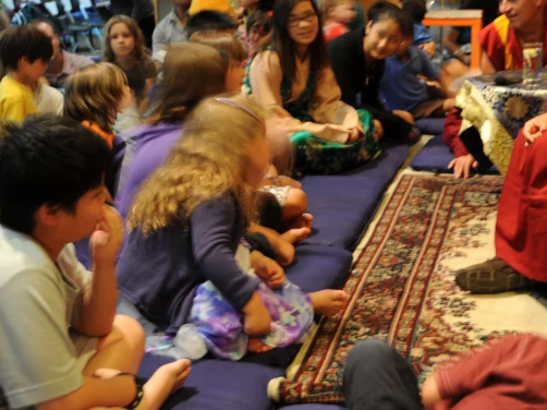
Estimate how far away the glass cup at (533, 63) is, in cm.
346.1
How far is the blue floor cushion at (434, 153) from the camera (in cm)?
421.5
